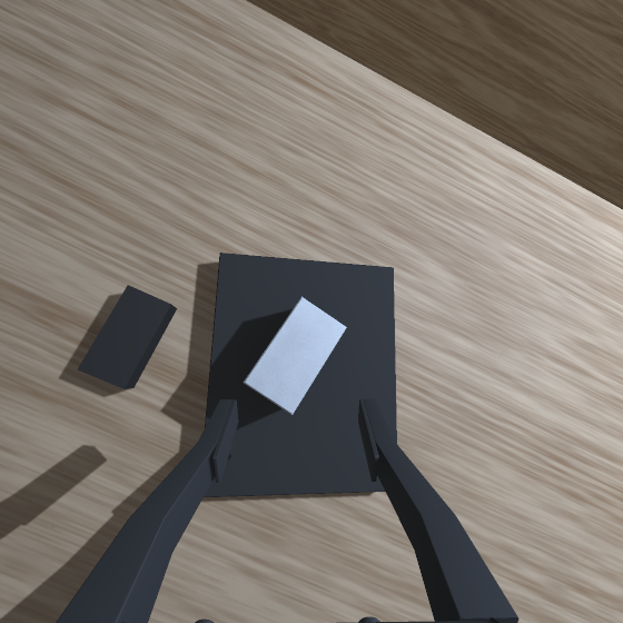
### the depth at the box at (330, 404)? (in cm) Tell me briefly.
It's roughly 23.7 cm from the lens.

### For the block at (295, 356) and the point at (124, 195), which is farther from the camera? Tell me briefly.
The point at (124, 195) is more distant.

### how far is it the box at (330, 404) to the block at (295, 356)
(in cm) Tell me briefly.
That's roughly 6.2 cm.

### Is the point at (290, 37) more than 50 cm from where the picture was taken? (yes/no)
No

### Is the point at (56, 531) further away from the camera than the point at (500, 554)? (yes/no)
No

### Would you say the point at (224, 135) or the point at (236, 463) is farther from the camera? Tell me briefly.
The farther one is the point at (224, 135).

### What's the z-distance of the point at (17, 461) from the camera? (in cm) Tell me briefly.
21.6 cm.

